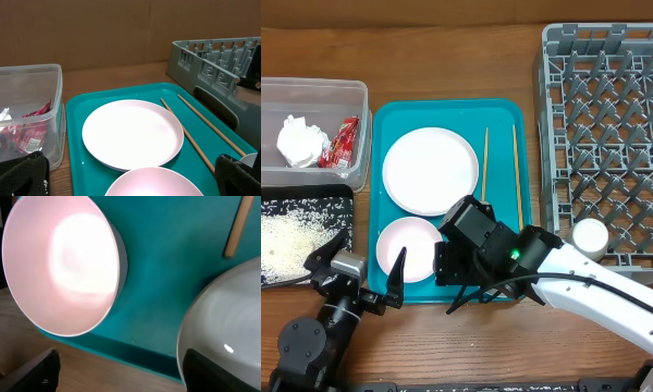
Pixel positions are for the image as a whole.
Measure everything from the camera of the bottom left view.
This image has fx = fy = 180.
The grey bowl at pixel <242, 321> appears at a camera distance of 14.4 cm.
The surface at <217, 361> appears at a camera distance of 15.1 cm.
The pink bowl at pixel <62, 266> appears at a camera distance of 19.1 cm.
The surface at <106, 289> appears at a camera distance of 18.0 cm.
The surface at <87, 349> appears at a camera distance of 19.0 cm.
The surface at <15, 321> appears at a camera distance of 24.8 cm.
